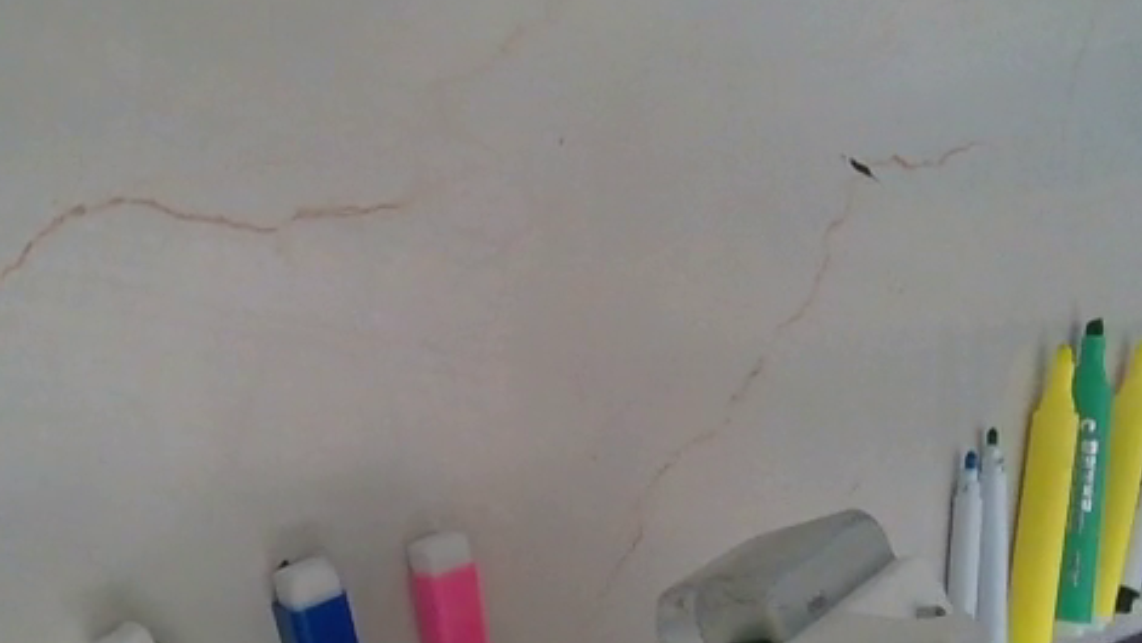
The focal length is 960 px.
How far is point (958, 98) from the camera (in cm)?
32.3
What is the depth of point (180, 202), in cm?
18.5
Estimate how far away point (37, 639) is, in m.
0.176
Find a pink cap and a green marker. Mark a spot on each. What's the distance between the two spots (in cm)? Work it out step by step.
Pink cap: pixel (447, 600), depth ≈ 21.2 cm
Green marker: pixel (1094, 394), depth ≈ 36.5 cm
Difference across the image ≈ 25.6 cm
Depth difference = 36.5 - 21.2 = 15.3 cm
Total distance = √(difference across the image² + depth difference²) = √(25.6² + 15.3²) = 29.8 cm
